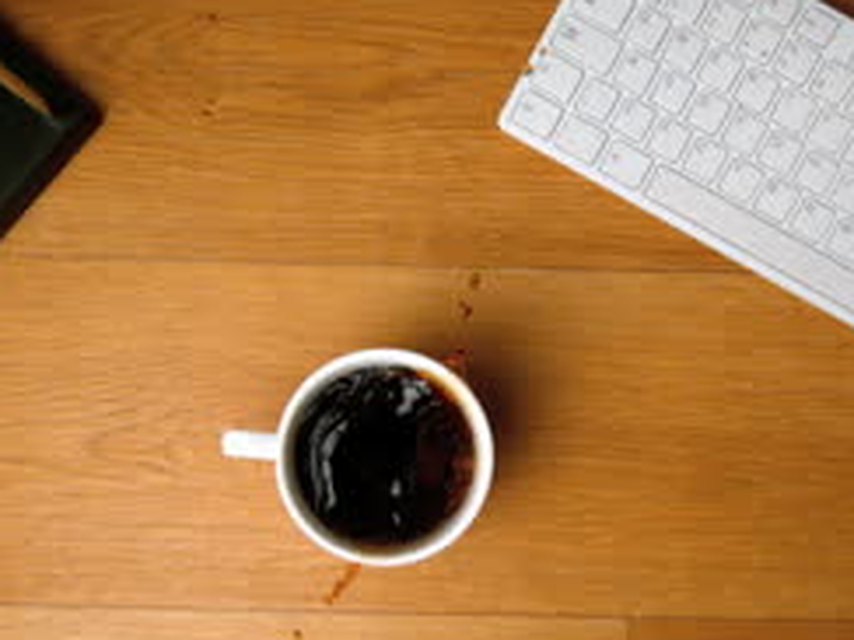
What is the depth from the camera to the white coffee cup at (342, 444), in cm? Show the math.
Opposite edges: (291, 521), (477, 394)
True size across the view ≈ 11.4 cm
Size in the image = √((477 − 291)² + (521 − 394)²) = 225 px
Focal length ≈ 1070 px
Depth = focal length × true size / size in the image = 1070 × 11.4 / 225 = 54.2 cm
